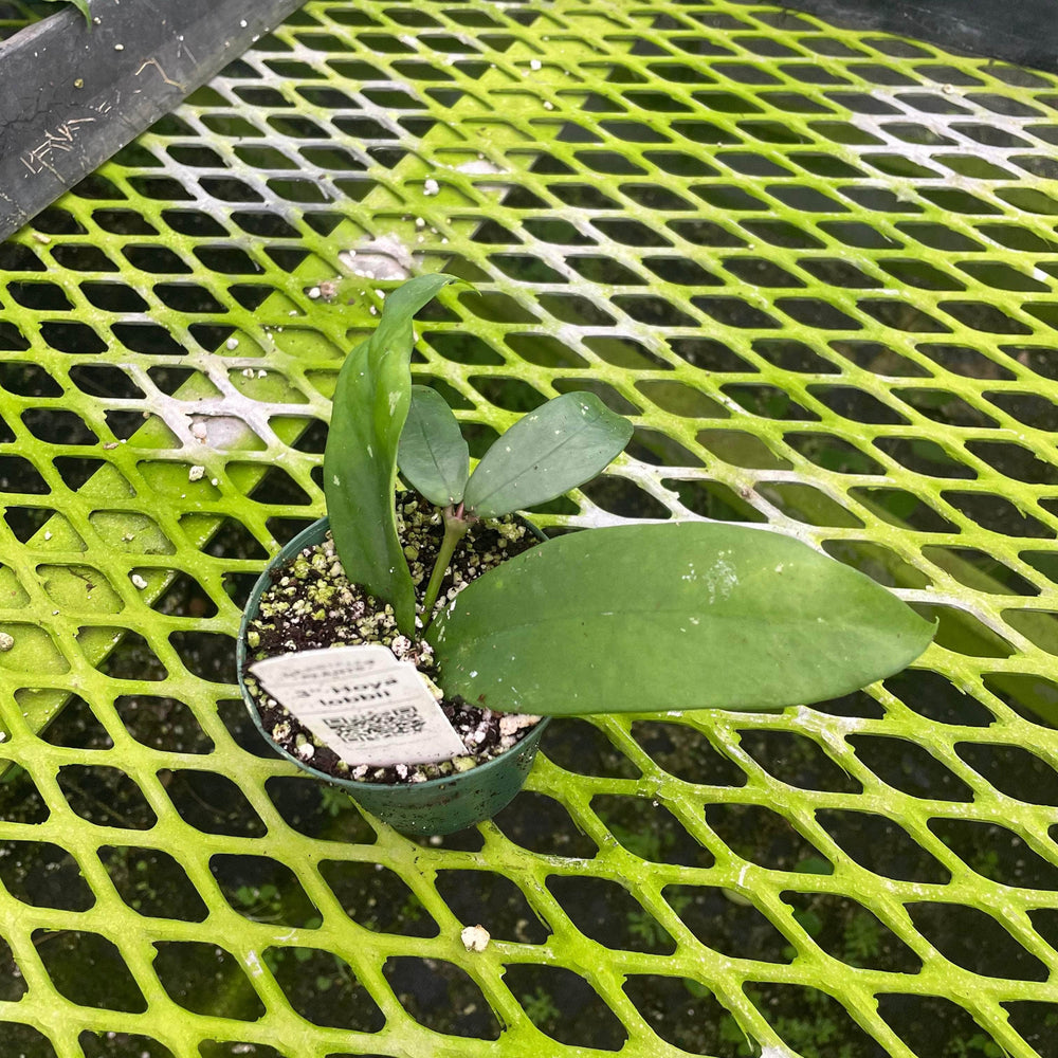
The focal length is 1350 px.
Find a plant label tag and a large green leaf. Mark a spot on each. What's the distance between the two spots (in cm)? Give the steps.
Plant label tag: at (362, 704), depth: about 31.4 cm
Large green leaf: at (670, 623), depth: about 30.2 cm
Difference across the image: about 7.3 cm
Depth difference = 31.4 - 30.2 = 1.2 cm
Total distance = sqrt(difference across the image^2 + depth difference^2) = sqrt(7.3^2 + 1.2^2) = 7.4 cm
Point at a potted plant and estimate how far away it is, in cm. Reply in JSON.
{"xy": [524, 598], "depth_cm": 32.3}
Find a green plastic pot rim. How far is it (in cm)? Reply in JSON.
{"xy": [305, 766], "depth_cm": 34.9}
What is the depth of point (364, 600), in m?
0.366
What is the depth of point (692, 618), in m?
0.300
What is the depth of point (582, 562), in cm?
31.7
